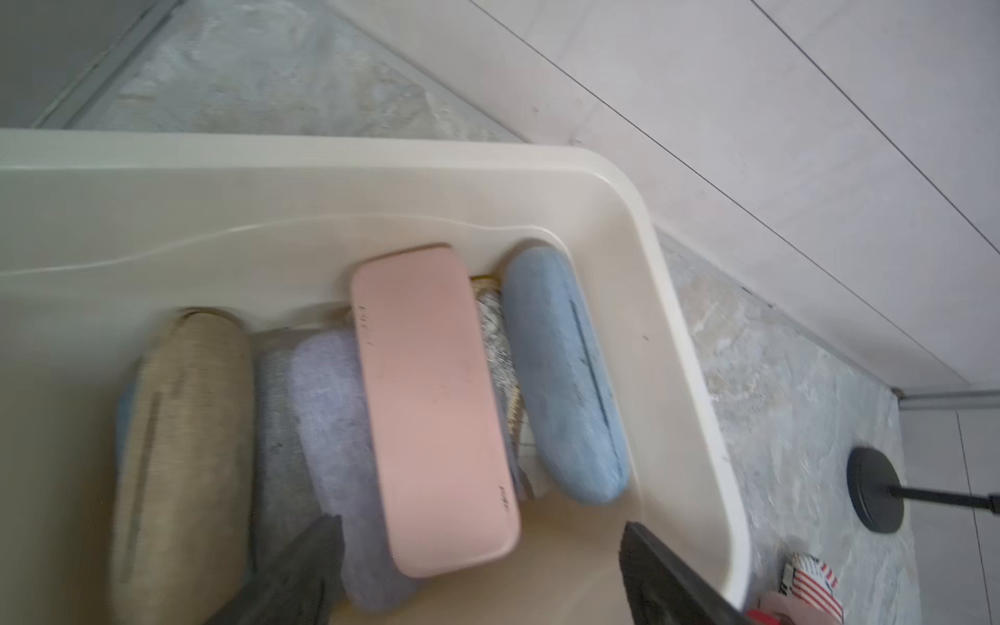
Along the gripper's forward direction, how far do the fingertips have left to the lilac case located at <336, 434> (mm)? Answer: 96 mm
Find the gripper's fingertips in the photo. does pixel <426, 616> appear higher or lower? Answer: Lower
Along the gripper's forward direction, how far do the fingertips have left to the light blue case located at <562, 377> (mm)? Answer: 115 mm
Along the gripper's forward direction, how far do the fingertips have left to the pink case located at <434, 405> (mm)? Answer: 92 mm
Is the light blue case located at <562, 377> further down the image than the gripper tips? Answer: No
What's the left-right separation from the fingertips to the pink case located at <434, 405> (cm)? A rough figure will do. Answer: Left: 3 cm
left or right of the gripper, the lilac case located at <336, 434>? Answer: Left
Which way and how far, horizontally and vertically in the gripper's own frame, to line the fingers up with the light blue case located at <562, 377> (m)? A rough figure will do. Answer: Right: 0.05 m, down: 0.03 m
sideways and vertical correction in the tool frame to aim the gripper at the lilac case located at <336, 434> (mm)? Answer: Left: 89 mm, down: 58 mm
